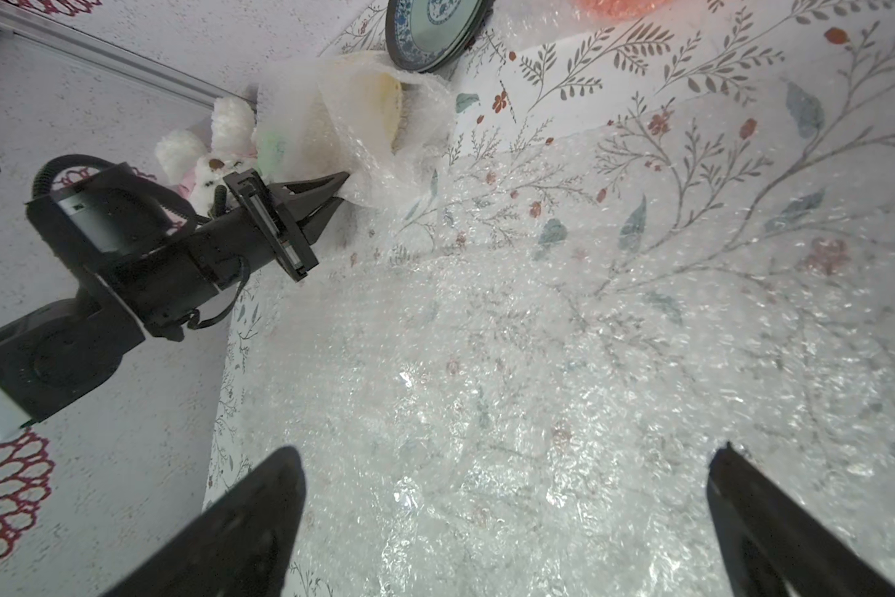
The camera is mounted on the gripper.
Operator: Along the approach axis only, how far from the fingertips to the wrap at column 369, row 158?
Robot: 306 mm
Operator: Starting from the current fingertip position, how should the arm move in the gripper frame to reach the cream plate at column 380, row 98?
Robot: 119 mm left, 28 mm up, 333 mm forward
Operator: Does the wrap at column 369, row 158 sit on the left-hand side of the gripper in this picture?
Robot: Yes
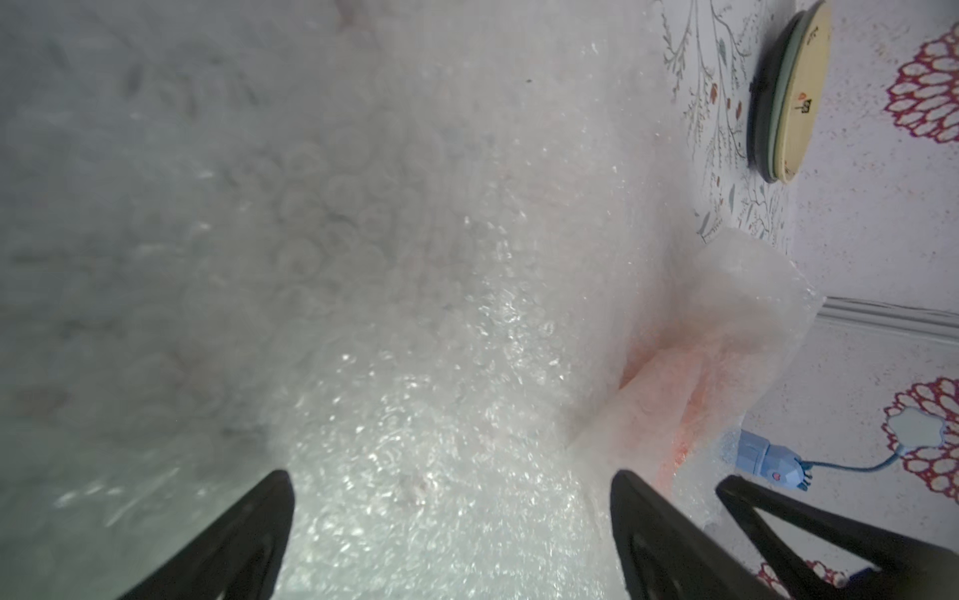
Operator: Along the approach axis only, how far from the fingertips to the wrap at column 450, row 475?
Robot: 37 mm
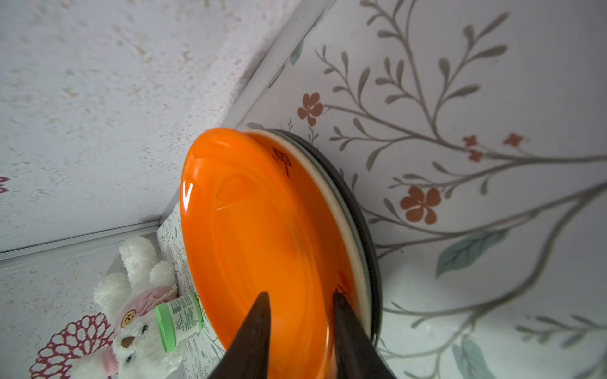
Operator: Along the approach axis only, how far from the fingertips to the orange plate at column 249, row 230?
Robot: 67 mm
